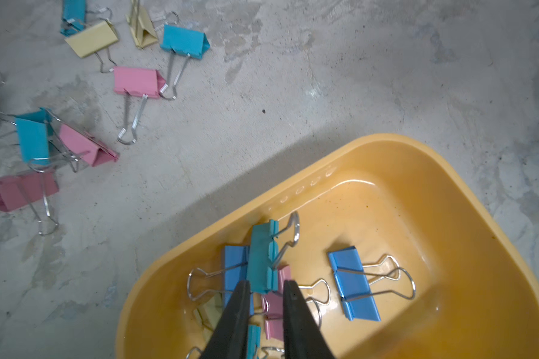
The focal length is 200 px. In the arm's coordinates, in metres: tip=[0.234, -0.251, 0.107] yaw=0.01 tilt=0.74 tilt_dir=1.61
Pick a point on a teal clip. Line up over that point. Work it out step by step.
Teal clip: pixel (262, 274)
Where the gripper would land: (270, 271)
Error right in the image: about -0.005 m
Error up in the image: about -0.002 m
Image right, in the arm's axes = (cos(yaw), sin(yaw)) = (cos(0.01), sin(0.01)) = (1.000, 0.010)
Image up, in the arm's axes = (-sin(yaw), cos(yaw)) = (-0.010, 1.000)
Move = error right * image right + error up * image up = -0.005 * (1.000, 0.010) + (-0.002) * (-0.010, 1.000) = (-0.005, -0.002) m
Goal = tip + move = (0.234, -0.251) + (-0.005, -0.002) = (0.229, -0.253) m
Length of the move = sqrt((-0.005)^2 + (-0.002)^2) = 0.005 m
Lined up before moving (within 0.02 m)? 0.005 < 0.02, so yes
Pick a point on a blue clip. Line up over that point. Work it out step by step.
Blue clip: pixel (32, 123)
Where the gripper would land: (270, 271)
Error right in the image: about -0.226 m
Error up in the image: about 0.121 m
Image right, in the arm's axes = (cos(yaw), sin(yaw)) = (cos(0.01), sin(0.01)) = (1.000, 0.010)
Image up, in the arm's axes = (-sin(yaw), cos(yaw)) = (-0.010, 1.000)
Move = error right * image right + error up * image up = -0.226 * (1.000, 0.010) + 0.121 * (-0.010, 1.000) = (-0.227, 0.119) m
Goal = tip + move = (0.234, -0.251) + (-0.227, 0.119) = (0.007, -0.132) m
Length of the move = sqrt((-0.227)^2 + 0.119^2) = 0.256 m
Lined up before moving (within 0.02 m)? 0.256 >= 0.02, so no
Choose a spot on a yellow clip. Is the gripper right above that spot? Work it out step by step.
Yellow clip: pixel (93, 39)
Where the gripper would land: (270, 271)
Error right in the image: about -0.210 m
Error up in the image: about 0.236 m
Image right, in the arm's axes = (cos(yaw), sin(yaw)) = (cos(0.01), sin(0.01)) = (1.000, 0.010)
Image up, in the arm's axes = (-sin(yaw), cos(yaw)) = (-0.010, 1.000)
Move = error right * image right + error up * image up = -0.210 * (1.000, 0.010) + 0.236 * (-0.010, 1.000) = (-0.212, 0.234) m
Goal = tip + move = (0.234, -0.251) + (-0.212, 0.234) = (0.022, -0.017) m
Length of the move = sqrt((-0.212)^2 + 0.234^2) = 0.316 m
Lined up (within 0.02 m)? 0.316 >= 0.02, so no
